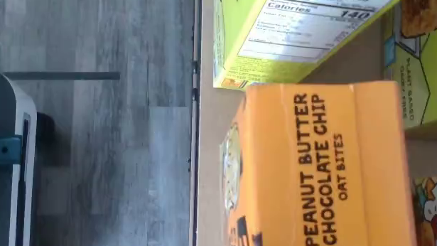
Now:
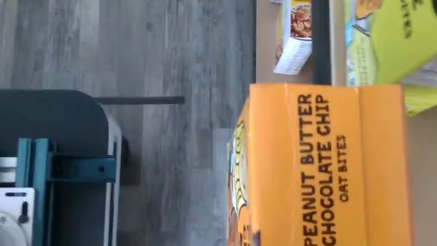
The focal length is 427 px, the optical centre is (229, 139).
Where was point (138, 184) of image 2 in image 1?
[67, 165]
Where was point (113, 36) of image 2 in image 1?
[42, 5]
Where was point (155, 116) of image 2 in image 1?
[87, 92]
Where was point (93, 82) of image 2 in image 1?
[19, 54]
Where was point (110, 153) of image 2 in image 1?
[18, 132]
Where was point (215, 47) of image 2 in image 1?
[153, 20]
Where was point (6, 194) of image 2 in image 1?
out of view
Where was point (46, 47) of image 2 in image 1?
out of view
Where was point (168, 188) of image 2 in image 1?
[101, 169]
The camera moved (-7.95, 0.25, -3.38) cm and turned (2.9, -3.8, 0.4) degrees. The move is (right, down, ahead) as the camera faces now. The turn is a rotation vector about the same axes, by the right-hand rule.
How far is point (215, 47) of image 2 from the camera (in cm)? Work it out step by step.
Match in image 1: (153, 20)
Lens distortion: small
Without the rotation = (153, 20) rotated by (-2.9, 3.8, -0.4) degrees = (182, 44)
Parallax in x = 182 - 215 = -33 px
Pixels from centre = 182 - 229 = -47 px
Depth = (focal length * move right - pixels from centre * move ahead) / parallax = (427 * (-7.95) - (-47) * (-3.38)) / (-33) = (-3394.65 - 158.86) / (-33) = -3553.51 / (-33) = 107.7 cm
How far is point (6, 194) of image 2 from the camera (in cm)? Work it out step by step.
Match in image 1: out of view, so can't triangulate
Depth ~ 61.5 cm
